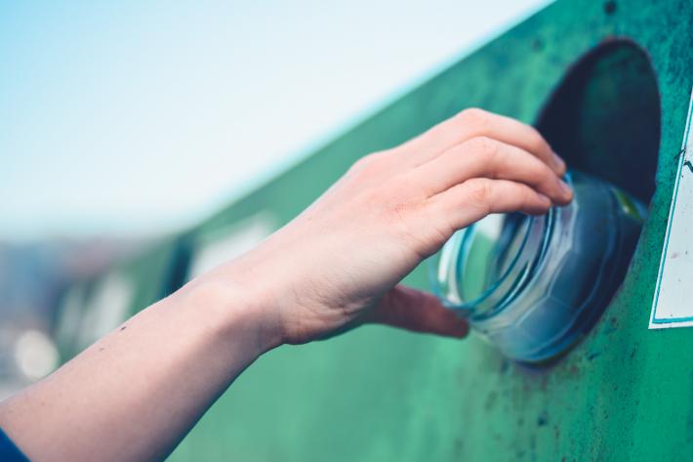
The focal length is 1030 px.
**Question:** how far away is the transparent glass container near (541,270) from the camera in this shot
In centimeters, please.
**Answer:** Estimated at 50.5 centimeters.

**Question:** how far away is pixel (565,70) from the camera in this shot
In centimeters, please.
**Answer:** Estimated at 59.5 centimeters.

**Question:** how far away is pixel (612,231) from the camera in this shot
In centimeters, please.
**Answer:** Estimated at 50.9 centimeters.

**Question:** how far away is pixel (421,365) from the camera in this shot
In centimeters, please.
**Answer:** Estimated at 67.1 centimeters.

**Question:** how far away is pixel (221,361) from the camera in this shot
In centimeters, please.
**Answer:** Estimated at 45.4 centimeters.

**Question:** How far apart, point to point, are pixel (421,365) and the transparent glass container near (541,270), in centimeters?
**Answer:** The distance is about 18.5 centimeters.

